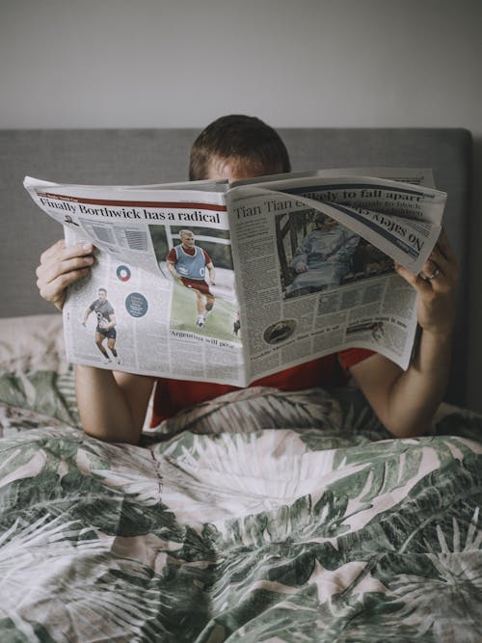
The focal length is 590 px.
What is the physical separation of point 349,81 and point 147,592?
131 cm

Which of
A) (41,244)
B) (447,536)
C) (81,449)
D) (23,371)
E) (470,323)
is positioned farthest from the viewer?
(470,323)

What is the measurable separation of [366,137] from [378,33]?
29cm

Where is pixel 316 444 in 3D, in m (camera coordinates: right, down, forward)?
(0.12, 0.19, 0.90)

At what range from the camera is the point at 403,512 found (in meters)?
0.68

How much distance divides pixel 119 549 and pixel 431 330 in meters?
0.54

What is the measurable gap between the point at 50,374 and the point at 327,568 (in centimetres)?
72

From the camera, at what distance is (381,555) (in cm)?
63

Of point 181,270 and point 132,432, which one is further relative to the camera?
point 132,432

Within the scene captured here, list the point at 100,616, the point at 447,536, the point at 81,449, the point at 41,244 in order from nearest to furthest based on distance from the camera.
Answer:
the point at 100,616
the point at 447,536
the point at 81,449
the point at 41,244

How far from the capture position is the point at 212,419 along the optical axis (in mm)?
987

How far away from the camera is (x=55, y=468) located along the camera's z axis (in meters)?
0.74

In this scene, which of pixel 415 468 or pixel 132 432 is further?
pixel 132 432

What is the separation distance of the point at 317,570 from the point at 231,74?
1.22m

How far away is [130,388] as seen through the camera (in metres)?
1.01

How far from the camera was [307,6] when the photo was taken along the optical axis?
1425 mm

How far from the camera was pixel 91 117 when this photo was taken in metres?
1.46

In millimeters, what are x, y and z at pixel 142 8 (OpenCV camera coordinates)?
(-238, -754, 1409)

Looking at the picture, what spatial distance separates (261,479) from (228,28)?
1116 millimetres

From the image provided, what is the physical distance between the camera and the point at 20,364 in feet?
3.84

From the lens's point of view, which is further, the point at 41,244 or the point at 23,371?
the point at 41,244

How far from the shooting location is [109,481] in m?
0.78

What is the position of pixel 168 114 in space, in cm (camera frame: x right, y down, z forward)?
(-18, -52, 147)
